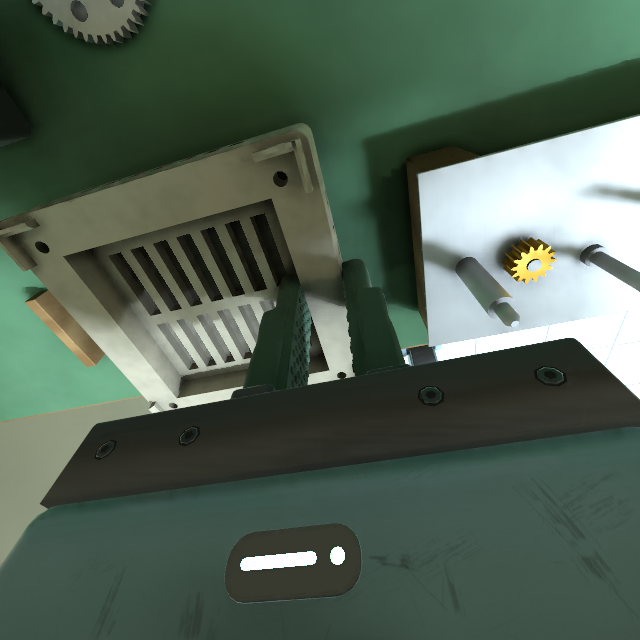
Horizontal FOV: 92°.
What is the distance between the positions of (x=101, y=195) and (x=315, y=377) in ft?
0.414

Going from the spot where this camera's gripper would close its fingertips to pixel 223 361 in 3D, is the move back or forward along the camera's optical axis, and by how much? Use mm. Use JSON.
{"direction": "forward", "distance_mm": 34}

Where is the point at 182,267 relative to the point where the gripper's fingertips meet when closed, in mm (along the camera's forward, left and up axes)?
(-2, 69, 8)

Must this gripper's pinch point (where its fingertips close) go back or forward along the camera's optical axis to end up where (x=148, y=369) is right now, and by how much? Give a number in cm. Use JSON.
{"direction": "forward", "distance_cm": 1.9}

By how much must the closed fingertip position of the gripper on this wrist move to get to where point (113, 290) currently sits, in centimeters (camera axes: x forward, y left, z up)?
(0.2, 10.6, -0.3)

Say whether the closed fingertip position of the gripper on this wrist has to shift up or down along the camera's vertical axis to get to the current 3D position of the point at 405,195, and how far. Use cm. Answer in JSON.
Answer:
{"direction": "up", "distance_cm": 5.2}

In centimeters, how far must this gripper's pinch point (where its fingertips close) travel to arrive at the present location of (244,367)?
7.7

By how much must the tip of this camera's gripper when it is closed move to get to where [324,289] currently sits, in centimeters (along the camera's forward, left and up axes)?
(-1.2, 0.1, -0.4)

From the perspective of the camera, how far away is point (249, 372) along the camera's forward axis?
0.097 m

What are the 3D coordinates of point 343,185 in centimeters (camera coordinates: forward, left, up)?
(16.9, -1.3, 7.4)

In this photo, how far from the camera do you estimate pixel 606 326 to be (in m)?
1.217

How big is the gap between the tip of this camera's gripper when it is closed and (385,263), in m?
0.061

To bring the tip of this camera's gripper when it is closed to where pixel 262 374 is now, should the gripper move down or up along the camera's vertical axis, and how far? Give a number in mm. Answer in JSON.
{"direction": "down", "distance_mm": 34}

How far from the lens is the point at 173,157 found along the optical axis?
0.529 ft

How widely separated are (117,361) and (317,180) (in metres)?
0.142

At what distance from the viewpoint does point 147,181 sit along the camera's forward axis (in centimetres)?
11.4

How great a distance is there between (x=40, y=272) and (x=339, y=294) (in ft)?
0.434

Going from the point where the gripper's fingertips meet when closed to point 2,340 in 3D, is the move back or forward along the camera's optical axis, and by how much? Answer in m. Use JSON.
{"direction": "forward", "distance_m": 0.083}

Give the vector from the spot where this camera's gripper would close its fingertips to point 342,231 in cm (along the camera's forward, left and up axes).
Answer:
(3.2, -1.1, 3.5)

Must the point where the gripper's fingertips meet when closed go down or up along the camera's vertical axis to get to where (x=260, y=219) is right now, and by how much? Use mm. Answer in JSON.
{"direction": "up", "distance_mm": 29}
